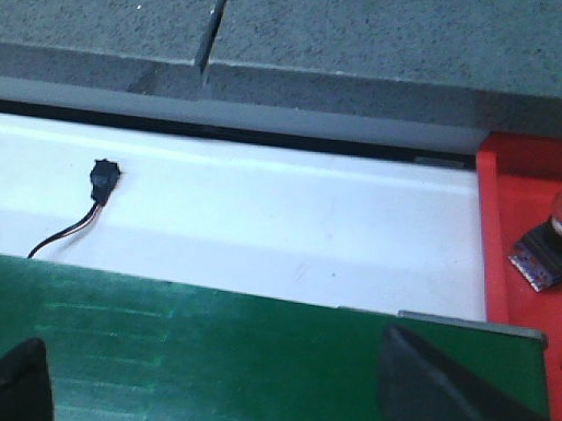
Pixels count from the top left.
How much left-right adjustment before the fingers are lined up with the red tray located at 519,167?
Answer: right: 23.5 cm
Forward distance along the approach axis, fingertips to the red tray located at 519,167?
Answer: 31.3 cm
